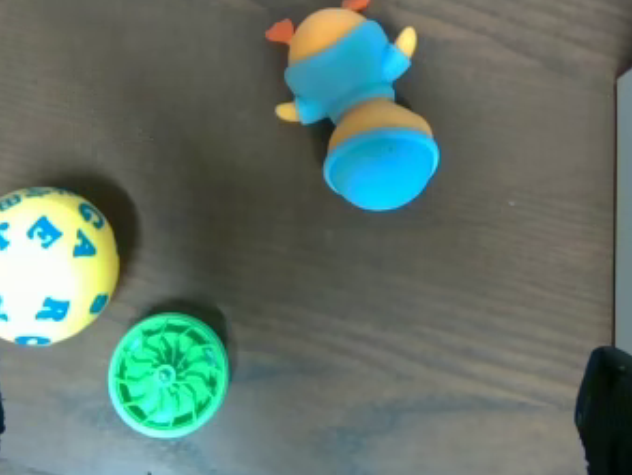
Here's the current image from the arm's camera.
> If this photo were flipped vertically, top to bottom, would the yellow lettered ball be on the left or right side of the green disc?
left
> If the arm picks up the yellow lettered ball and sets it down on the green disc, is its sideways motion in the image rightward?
yes
